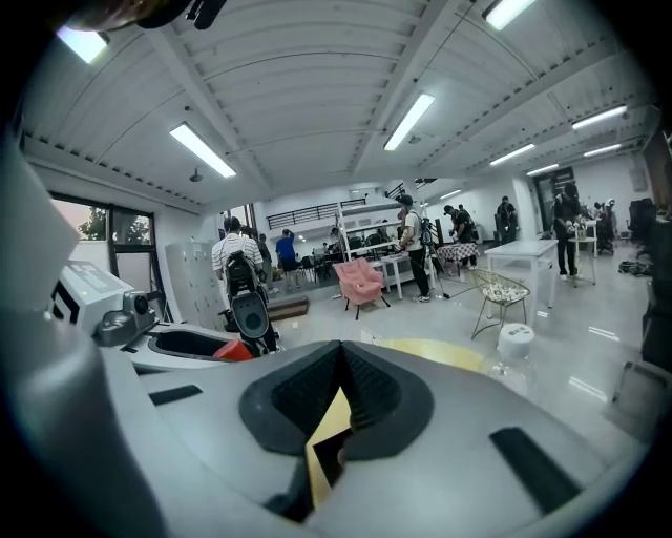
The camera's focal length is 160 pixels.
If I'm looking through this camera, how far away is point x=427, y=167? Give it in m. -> The depth is 3.40 m.
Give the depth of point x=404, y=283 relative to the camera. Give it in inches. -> It's about 140 in away.
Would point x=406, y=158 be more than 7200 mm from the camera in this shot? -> no
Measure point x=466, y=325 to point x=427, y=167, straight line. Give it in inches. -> That's roughly 150 in.
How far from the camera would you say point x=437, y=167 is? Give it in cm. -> About 364 cm from the camera.
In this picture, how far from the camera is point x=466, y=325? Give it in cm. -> I'd estimate 148 cm.
